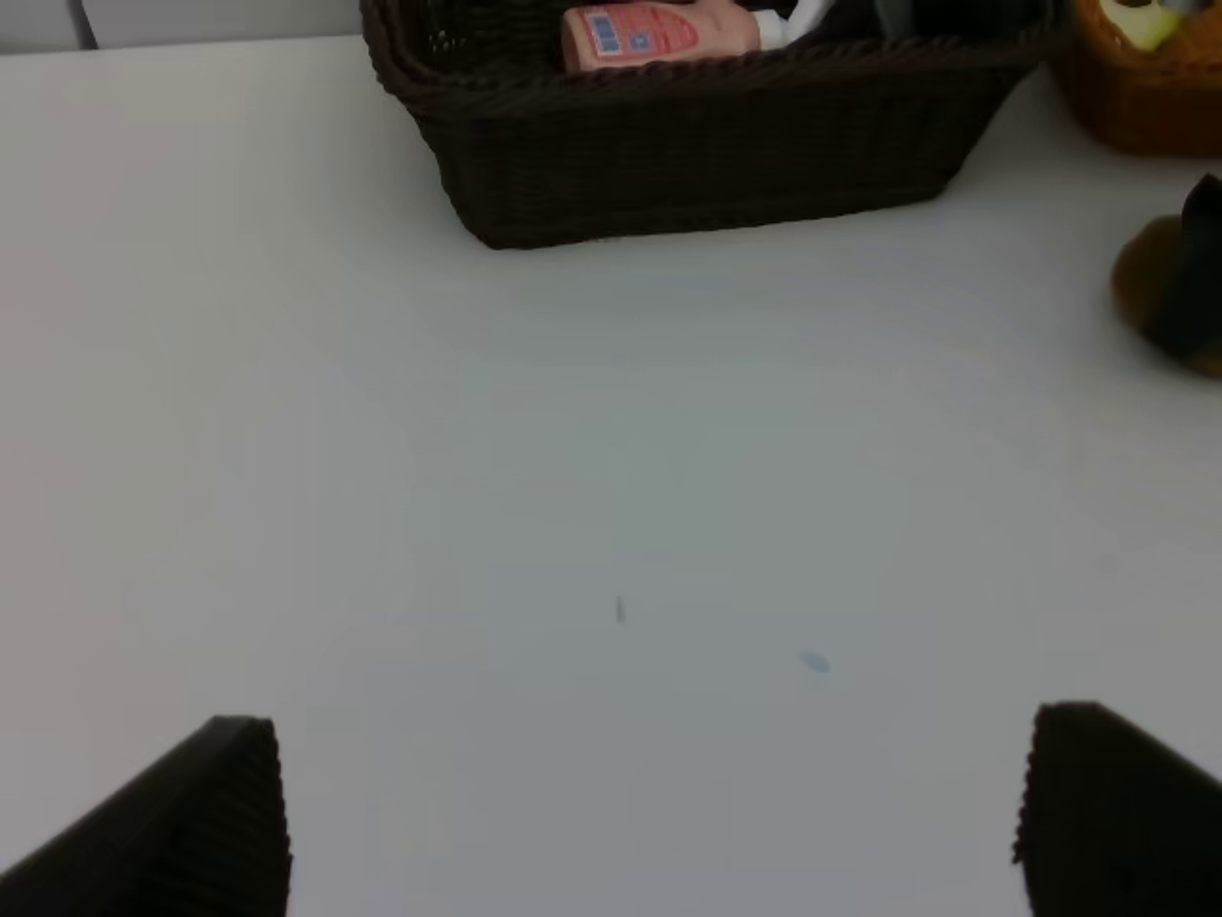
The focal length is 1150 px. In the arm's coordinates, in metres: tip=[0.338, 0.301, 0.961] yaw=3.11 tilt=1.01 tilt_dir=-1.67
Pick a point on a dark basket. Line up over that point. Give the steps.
Dark basket: pixel (707, 161)
Where the gripper would land: below the picture
Error right in the picture ≈ 0.060 m
Error up in the picture ≈ 0.357 m
Picture right, in the arm's axes = (cos(yaw), sin(yaw)) = (cos(3.11), sin(3.11)) = (-1.000, 0.032)
Picture up, in the arm's axes = (-sin(yaw), cos(yaw)) = (-0.032, -1.000)
Move = error right × picture right + error up × picture up = 0.060 × (-1.000, 0.032) + 0.357 × (-0.032, -1.000) = (-0.071, -0.355) m
New position = tip + move = (0.338, 0.301) + (-0.071, -0.355) = (0.267, -0.054) m
Distance to move = √((-0.071)² + (-0.355)²) = 0.362 m
Already lined up (within 0.02 m)? 0.362 ≥ 0.02, so no
